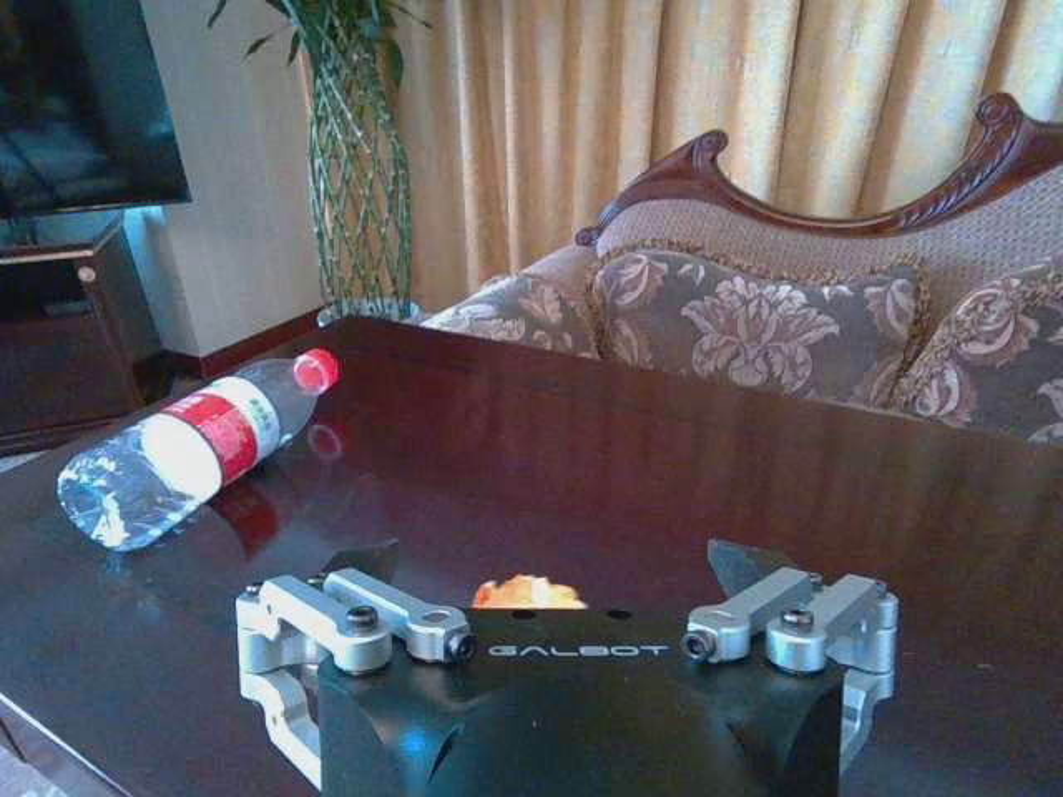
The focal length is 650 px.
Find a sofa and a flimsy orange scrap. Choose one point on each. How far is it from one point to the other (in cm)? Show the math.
Sofa: at (798, 314), depth ≈ 137.3 cm
Flimsy orange scrap: at (525, 593), depth ≈ 30.5 cm
Offset across the image ≈ 64.1 cm
Depth offset = 137.3 − 30.5 = 106.8 cm
Total distance = √(offset across the image² + depth offset²) = √(64.1² + 106.8²) = 124.6 cm
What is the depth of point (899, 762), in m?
0.251
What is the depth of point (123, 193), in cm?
198.1
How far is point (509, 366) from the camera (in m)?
0.584
